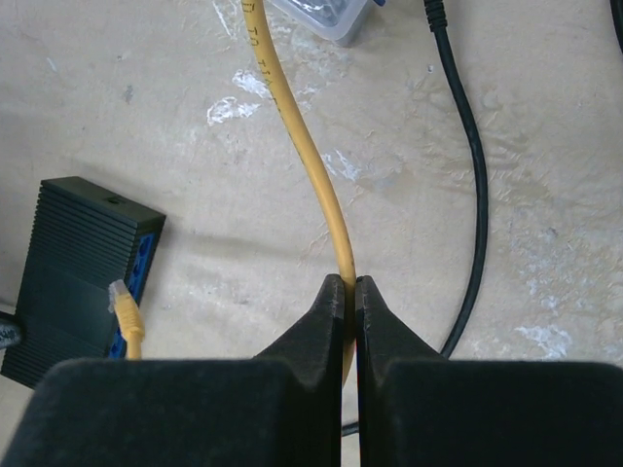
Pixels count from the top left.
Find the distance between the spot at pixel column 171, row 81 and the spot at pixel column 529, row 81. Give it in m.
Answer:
Roughly 0.204 meters.
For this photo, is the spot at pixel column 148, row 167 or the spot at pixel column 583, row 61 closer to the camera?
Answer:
The nearer one is the spot at pixel column 583, row 61.
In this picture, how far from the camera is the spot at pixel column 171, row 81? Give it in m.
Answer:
Depth: 0.262 meters.
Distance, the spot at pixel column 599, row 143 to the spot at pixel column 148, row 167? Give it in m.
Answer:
Somewhere around 0.264 meters.
